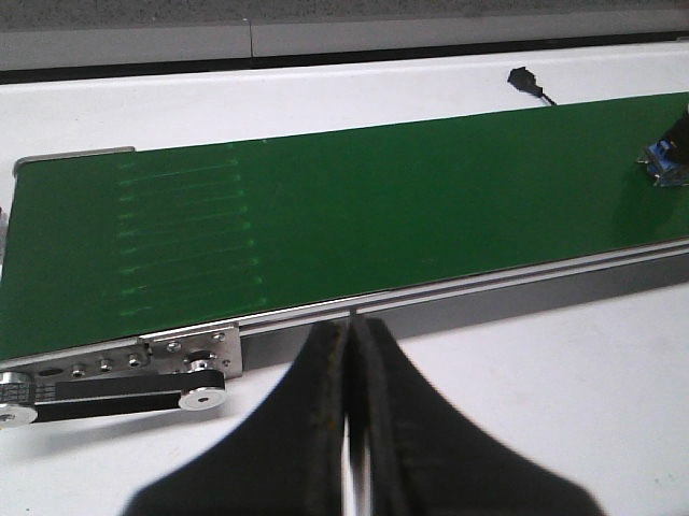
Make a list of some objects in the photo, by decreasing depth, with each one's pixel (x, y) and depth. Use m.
black cable connector: [521, 79]; 0.573 m
dark blue object: [665, 172]; 0.394 m
green board: [127, 244]; 0.330 m

